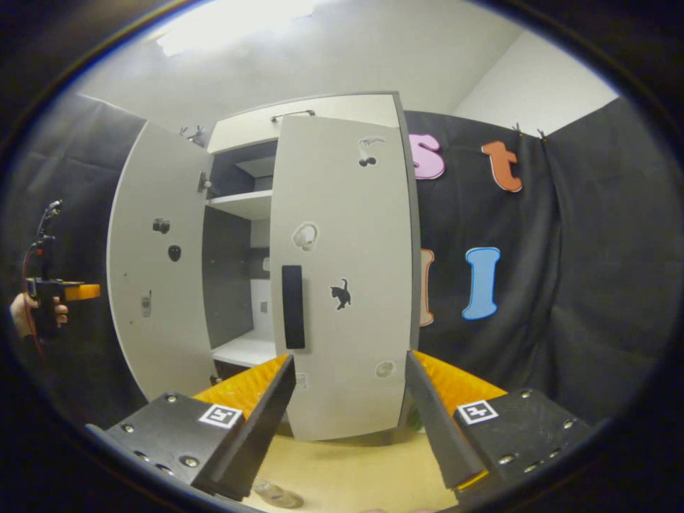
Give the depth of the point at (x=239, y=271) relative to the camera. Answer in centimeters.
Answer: Looks like 65.7 cm.
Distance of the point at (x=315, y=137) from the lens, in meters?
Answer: 0.352 m from the camera.
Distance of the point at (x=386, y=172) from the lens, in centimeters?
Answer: I'd say 40.6 cm.
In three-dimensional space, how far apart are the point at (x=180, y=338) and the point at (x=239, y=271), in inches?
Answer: Just about 12.5 in.
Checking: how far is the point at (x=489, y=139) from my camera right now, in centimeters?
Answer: Estimated at 75.5 cm.
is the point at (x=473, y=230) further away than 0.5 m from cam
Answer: yes
